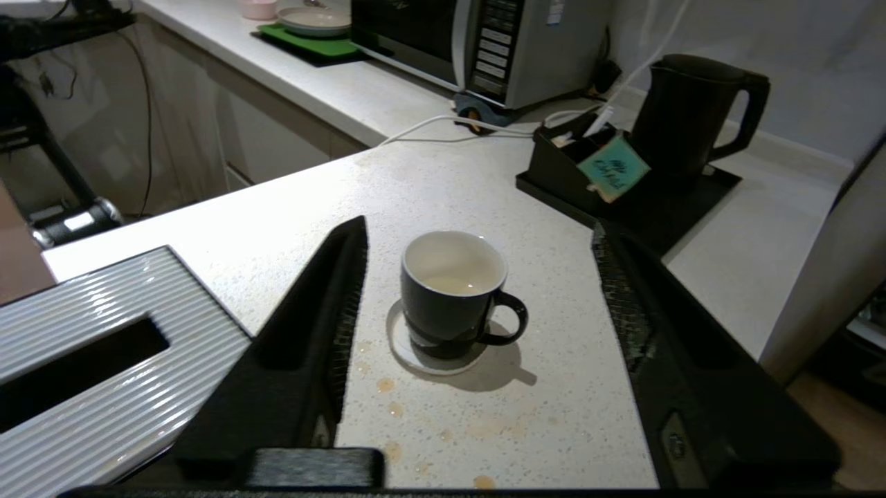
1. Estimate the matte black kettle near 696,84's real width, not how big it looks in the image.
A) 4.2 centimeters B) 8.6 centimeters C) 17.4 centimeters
C) 17.4 centimeters
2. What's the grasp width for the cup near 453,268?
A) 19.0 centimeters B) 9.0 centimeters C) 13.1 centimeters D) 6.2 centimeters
B) 9.0 centimeters
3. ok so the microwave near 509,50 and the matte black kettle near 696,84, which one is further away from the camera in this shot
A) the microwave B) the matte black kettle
A) the microwave
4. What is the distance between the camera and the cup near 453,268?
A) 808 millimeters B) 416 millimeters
B) 416 millimeters
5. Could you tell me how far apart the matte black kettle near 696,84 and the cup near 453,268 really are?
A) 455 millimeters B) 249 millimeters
A) 455 millimeters
